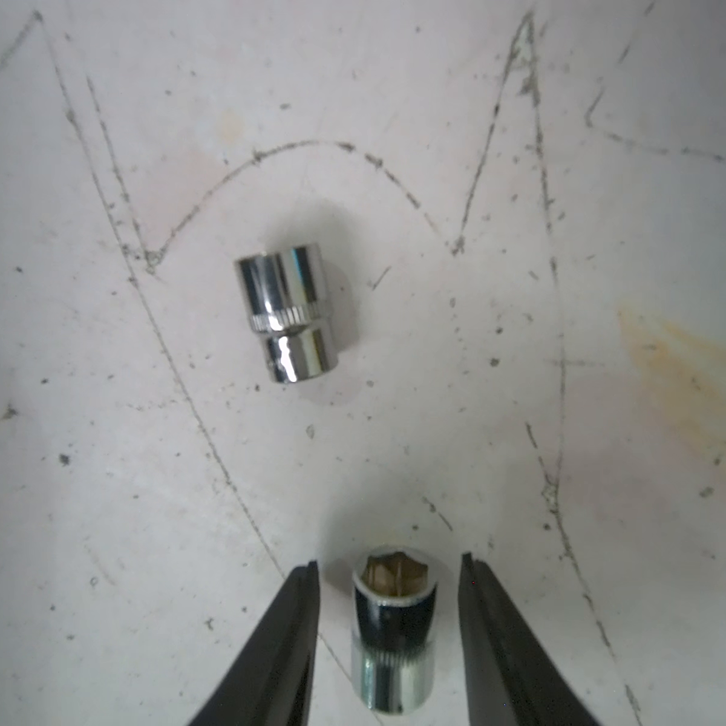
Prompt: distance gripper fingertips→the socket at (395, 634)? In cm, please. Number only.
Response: 1.0

